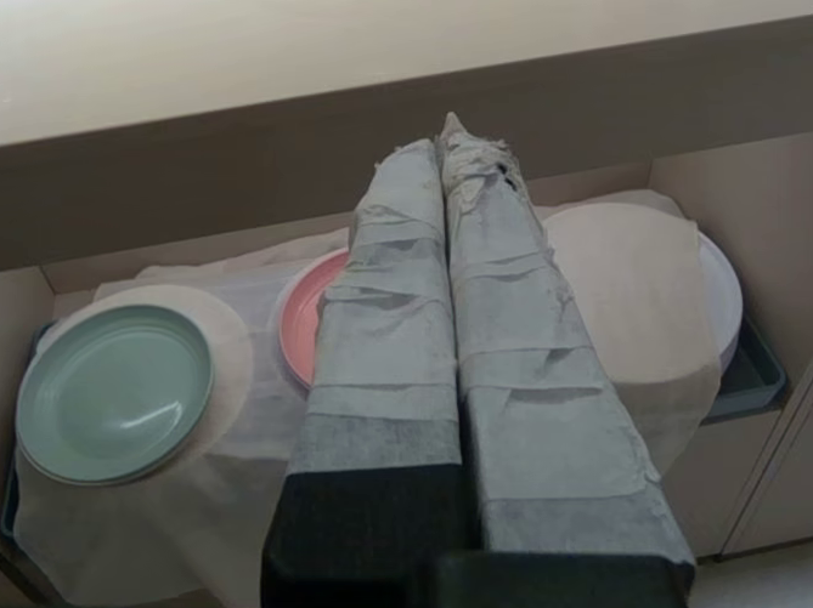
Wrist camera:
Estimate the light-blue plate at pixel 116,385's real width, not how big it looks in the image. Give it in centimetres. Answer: ~18.9 cm
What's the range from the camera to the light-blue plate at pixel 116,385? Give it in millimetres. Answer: ~772 mm
